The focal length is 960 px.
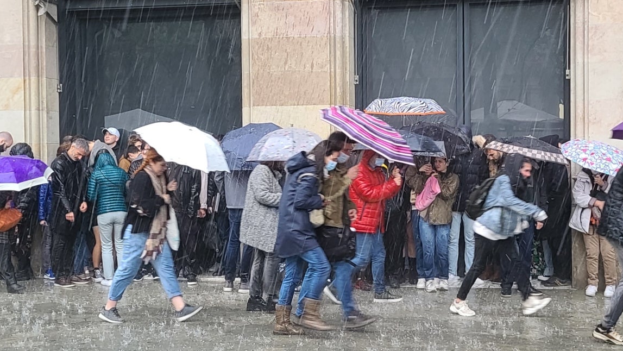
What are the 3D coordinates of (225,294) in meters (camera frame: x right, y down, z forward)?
(-1.06, 1.48, 11.89)

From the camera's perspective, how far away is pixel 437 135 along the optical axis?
12504mm

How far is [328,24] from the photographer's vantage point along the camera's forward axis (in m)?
14.1

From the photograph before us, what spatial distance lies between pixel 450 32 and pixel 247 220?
18.2 ft

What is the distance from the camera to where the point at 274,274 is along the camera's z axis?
34.4ft

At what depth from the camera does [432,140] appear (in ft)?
39.5

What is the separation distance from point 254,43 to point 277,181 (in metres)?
4.54

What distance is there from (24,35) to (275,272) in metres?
6.91

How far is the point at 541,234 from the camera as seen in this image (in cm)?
1271

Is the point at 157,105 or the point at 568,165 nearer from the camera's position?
the point at 568,165

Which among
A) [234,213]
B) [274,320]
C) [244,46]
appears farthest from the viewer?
[244,46]

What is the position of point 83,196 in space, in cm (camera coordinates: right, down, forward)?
(-307, 29, 1310)

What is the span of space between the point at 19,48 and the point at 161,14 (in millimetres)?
2248

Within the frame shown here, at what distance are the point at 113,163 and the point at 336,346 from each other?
4.47 m

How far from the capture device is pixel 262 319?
32.7 ft

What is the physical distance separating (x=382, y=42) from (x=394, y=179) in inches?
200

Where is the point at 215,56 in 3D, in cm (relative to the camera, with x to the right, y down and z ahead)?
(-151, -190, 1536)

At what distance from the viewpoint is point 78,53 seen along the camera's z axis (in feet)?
52.0

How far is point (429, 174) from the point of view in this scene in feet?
39.9

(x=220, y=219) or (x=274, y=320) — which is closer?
(x=274, y=320)

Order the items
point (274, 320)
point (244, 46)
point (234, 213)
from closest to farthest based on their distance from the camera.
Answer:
point (274, 320) → point (234, 213) → point (244, 46)

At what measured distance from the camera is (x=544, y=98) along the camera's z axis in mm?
14017
